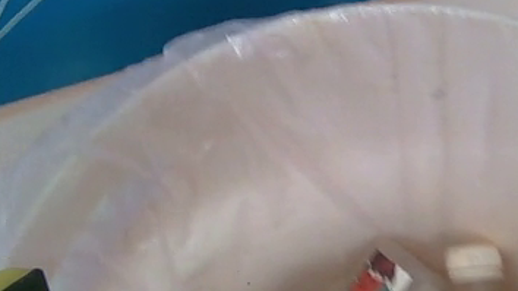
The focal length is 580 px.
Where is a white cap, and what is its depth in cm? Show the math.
Pixel: (470, 262)
Edge pixels: (446, 266), (501, 259)
Span in pixels = sqrt((501 - 446)**2 + (266 - 259)**2) = 55 px
Actual span ~ 3.1 cm
Distance from the camera = focal length * actual span / span in pixels = 580 * 3.1 / 55 = 32.7 cm
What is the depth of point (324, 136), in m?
0.286
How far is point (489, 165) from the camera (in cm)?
29.8
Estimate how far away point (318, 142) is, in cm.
28.7
